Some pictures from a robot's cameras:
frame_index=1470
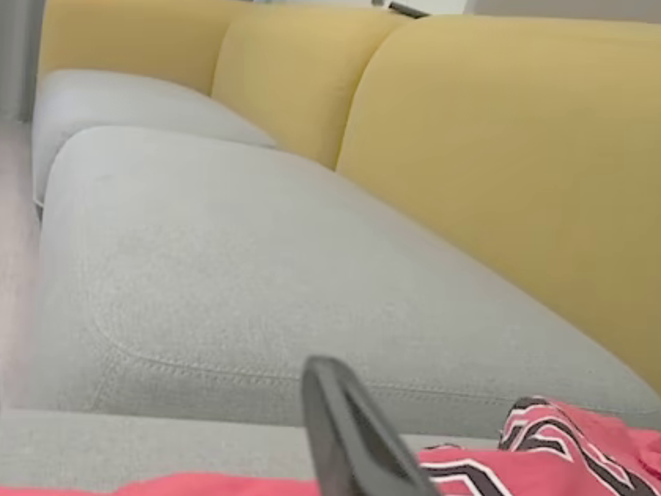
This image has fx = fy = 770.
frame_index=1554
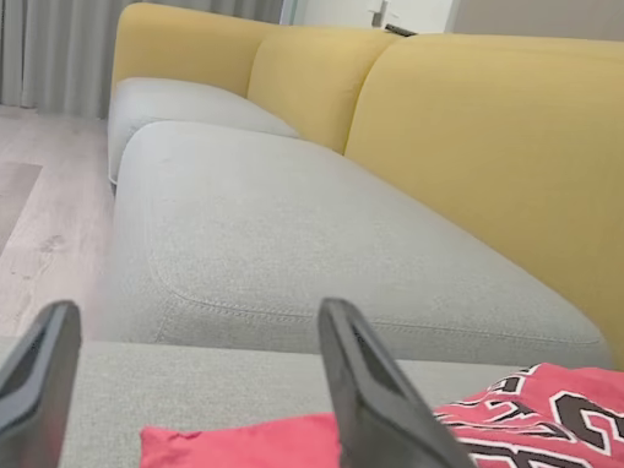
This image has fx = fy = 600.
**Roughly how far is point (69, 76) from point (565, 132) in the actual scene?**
3.05 m

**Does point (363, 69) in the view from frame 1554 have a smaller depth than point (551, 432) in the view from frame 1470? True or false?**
False

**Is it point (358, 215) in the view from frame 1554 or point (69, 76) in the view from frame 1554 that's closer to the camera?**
Point (358, 215) in the view from frame 1554

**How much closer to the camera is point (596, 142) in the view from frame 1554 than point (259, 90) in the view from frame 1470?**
1.36 m

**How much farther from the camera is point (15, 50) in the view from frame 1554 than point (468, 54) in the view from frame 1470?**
1.84 m

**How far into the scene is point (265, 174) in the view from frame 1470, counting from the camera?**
1.30 m

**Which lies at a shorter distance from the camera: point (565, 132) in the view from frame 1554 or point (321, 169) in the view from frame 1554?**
Point (565, 132) in the view from frame 1554

